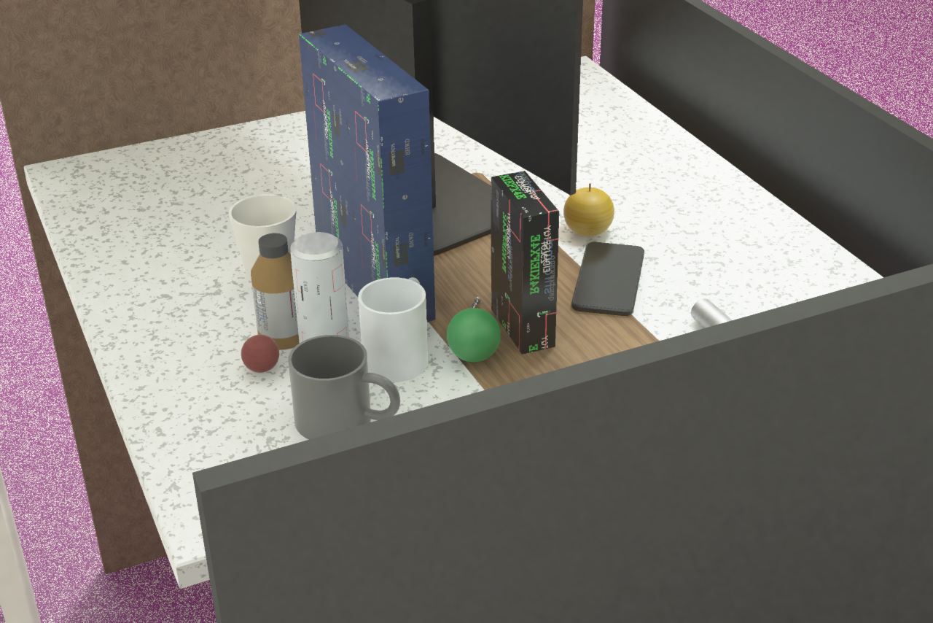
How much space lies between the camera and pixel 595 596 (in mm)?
1022

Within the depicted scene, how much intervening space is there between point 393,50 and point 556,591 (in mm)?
797

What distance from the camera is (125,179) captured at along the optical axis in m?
1.778

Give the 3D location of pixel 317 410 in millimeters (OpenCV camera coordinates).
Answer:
(-143, 95, 1293)

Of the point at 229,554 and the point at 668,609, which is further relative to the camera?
the point at 668,609

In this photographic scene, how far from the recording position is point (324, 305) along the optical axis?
138.2cm

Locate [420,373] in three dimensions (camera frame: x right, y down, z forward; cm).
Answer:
(-4.8, 6.5, 140.7)

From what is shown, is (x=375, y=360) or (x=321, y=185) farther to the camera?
(x=321, y=185)

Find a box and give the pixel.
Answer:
[524,260]

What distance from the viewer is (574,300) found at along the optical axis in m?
1.504

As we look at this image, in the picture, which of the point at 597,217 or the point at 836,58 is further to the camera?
the point at 836,58

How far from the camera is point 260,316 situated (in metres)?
1.432

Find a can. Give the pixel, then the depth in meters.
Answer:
[319, 285], 1.368 meters

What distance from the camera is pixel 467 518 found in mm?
921

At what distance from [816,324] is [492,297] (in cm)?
57.0

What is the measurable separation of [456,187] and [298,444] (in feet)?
2.995

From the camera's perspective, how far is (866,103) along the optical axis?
1.583 metres

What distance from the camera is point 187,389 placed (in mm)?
1391

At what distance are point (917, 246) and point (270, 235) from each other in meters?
0.733
